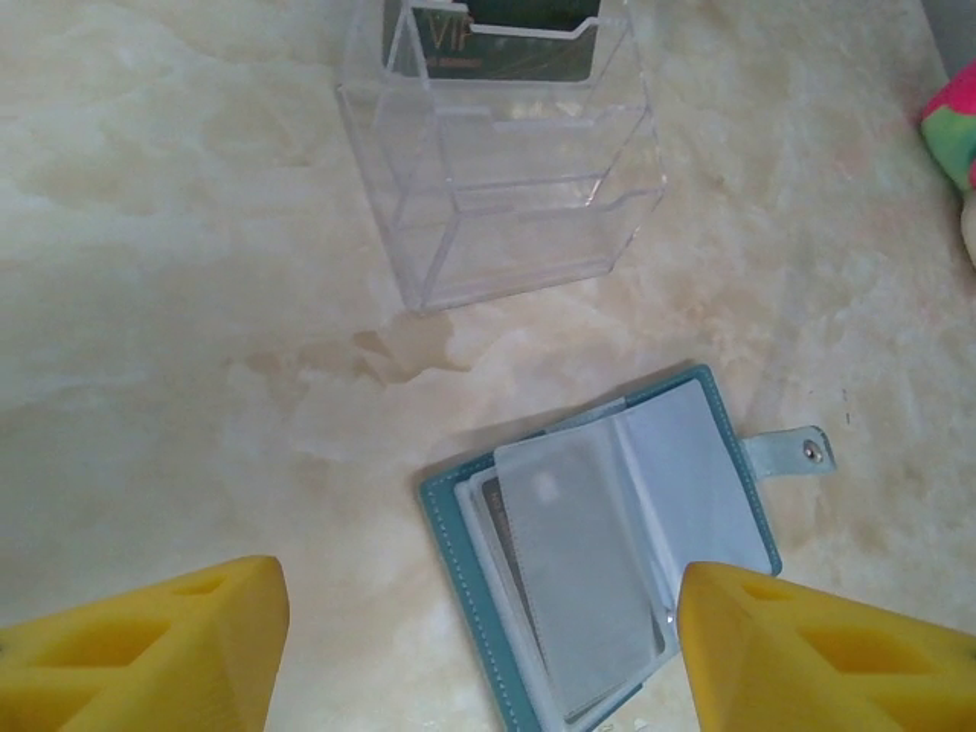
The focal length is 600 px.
How far in front of the end effector tip, along its axis, is the dark card at (504, 46) (cm)? Leave out the unit.
Answer:
17.2
How far apart sideways are the gripper tips and the dark card at (504, 46), and in what direction (cm)? Leave out the unit. Positive means right.
Answer:
+0.7
what sideways move puts the gripper in line with the teal-blue card holder at (609, 543) (cm)? Leave out the unit. Count right as positive.
Answer:
+4.8
